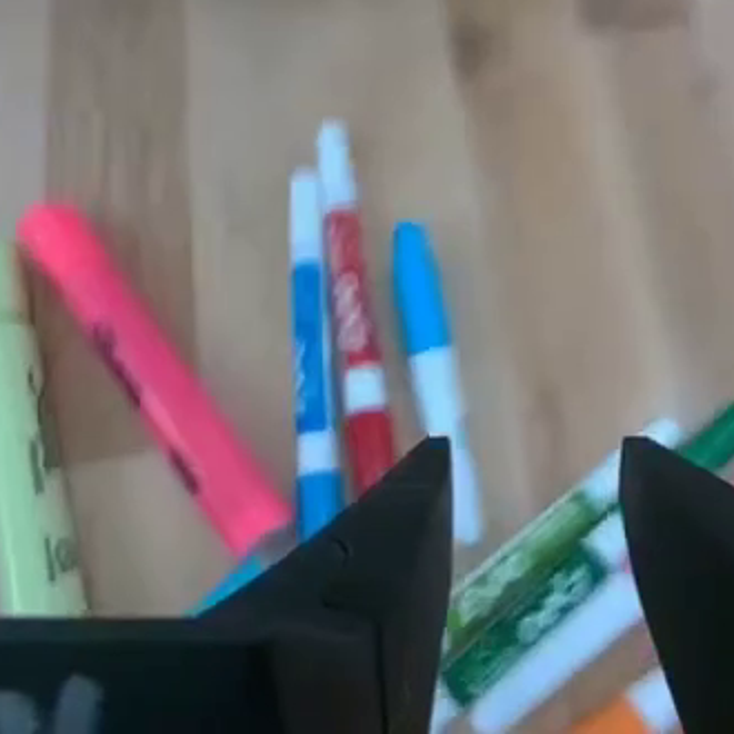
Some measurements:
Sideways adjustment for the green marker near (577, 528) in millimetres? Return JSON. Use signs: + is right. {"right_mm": 16}
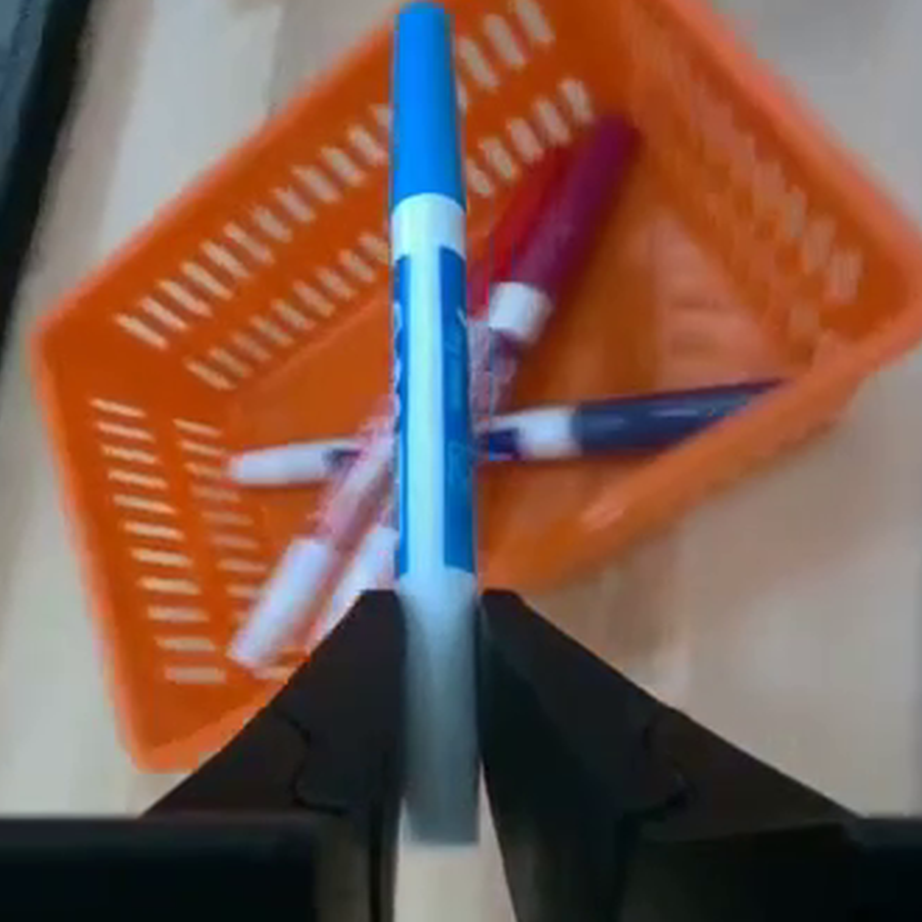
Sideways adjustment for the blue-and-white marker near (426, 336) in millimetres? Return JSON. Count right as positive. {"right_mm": -2}
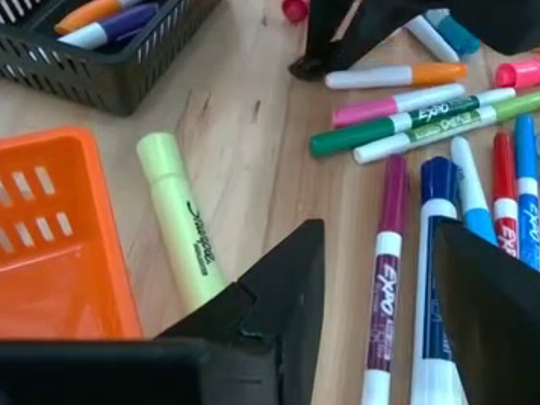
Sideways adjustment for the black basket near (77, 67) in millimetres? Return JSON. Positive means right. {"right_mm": -126}
